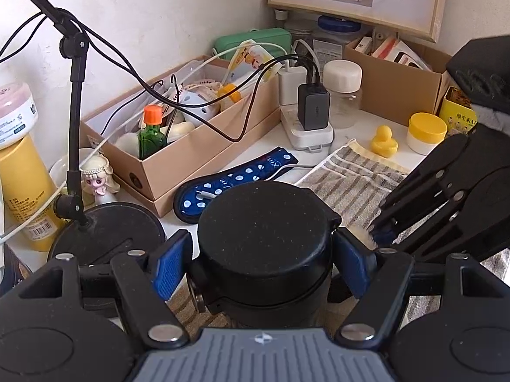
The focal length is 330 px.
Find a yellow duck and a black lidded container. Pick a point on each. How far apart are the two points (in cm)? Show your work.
Yellow duck: pixel (384, 140), depth ≈ 48.8 cm
Black lidded container: pixel (265, 238), depth ≈ 12.1 cm
Difference in the image plane ≈ 19.9 cm
Depth difference = 48.8 − 12.1 = 36.7 cm
Distance = √(difference in the image plane² + depth difference²) = √(19.9² + 36.7²) = 41.7 cm
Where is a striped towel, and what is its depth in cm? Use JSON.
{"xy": [357, 177], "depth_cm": 44.0}
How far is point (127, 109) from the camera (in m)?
0.491
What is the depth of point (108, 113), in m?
0.474
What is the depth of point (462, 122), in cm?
49.5
